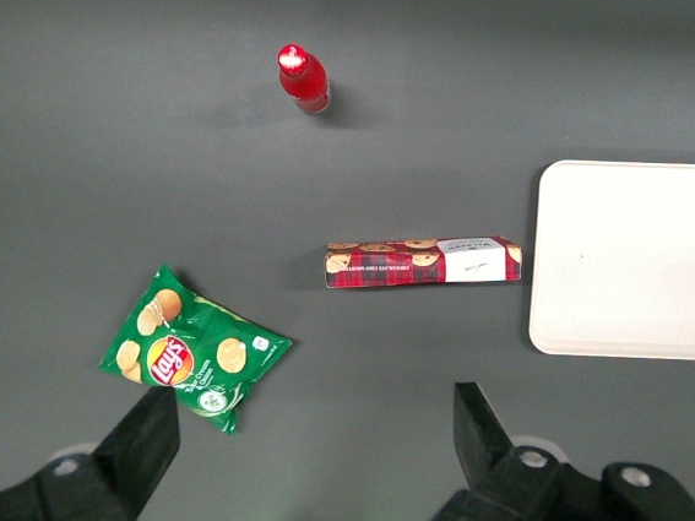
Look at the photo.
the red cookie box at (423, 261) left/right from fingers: Right 0.103 m.
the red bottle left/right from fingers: Left 0.027 m.
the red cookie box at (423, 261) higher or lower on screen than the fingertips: Higher.
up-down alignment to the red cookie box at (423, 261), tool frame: Down 0.044 m.
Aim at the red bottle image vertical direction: Up.
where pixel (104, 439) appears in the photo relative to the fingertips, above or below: Below.
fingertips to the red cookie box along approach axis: 0.382 m.
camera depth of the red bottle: 0.455 m.
